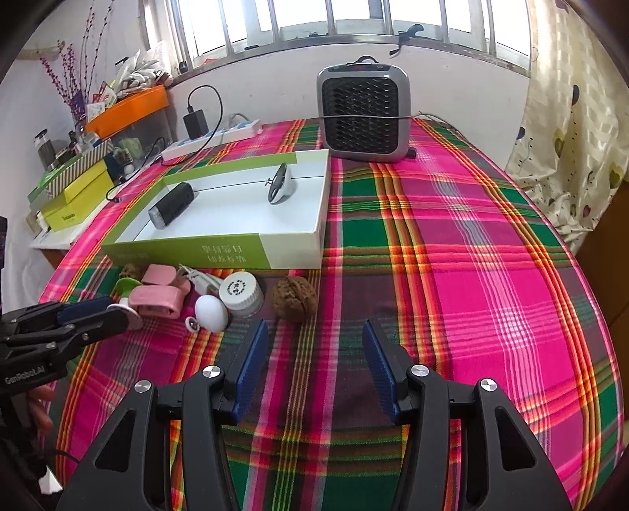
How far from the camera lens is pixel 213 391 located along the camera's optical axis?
0.069 metres

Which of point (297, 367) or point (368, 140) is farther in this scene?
point (368, 140)

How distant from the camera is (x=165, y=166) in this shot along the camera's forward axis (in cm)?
44.8

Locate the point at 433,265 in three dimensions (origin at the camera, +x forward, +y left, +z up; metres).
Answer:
(0.165, -0.089, -0.001)

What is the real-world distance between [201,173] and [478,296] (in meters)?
0.327

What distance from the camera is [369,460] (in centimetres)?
8.6

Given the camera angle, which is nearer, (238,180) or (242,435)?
(242,435)

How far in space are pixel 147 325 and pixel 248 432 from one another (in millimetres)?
120

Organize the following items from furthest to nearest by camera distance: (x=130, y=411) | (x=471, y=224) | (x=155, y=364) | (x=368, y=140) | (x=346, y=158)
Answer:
(x=346, y=158) > (x=368, y=140) > (x=471, y=224) > (x=155, y=364) > (x=130, y=411)

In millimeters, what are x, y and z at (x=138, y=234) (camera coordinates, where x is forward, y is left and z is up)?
(247, 221, 37)

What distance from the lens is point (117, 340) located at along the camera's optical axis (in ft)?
0.486

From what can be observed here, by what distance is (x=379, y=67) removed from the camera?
7.84 inches

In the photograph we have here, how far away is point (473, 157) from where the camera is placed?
0.987 ft

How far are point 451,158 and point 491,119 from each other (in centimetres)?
37.0

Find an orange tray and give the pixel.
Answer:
[128,107]

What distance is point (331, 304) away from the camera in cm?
15.4

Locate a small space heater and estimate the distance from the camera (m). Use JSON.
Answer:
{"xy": [363, 107], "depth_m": 0.237}

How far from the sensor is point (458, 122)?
18.25 inches

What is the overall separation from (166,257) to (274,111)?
53.9 centimetres

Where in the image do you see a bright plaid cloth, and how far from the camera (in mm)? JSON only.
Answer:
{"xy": [451, 244], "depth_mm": 176}

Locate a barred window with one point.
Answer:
[354, 19]
